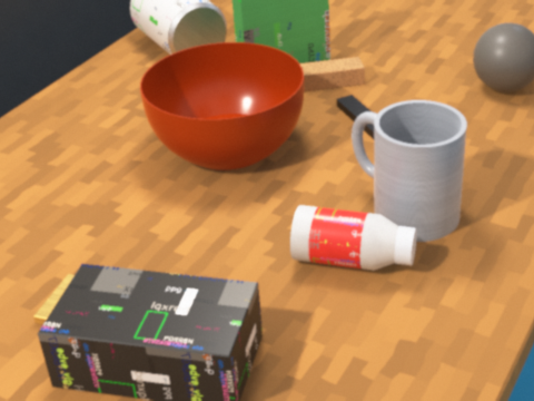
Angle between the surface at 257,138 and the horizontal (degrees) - 79°
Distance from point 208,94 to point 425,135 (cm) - 25.8 cm
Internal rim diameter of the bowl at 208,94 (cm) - 15.1 cm
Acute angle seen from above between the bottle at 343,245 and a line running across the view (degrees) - 16°
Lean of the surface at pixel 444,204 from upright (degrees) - 0°
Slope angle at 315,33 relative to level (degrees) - 90°
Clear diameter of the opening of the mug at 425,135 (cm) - 6.7 cm
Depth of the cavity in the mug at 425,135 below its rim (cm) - 8.7 cm
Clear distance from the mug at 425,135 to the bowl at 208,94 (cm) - 6.3 cm
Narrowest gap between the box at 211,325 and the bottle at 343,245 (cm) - 7.8 cm
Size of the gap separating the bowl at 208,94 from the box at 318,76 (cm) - 5.1 cm
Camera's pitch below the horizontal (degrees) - 35°
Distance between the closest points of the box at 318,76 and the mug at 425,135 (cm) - 18.2 cm
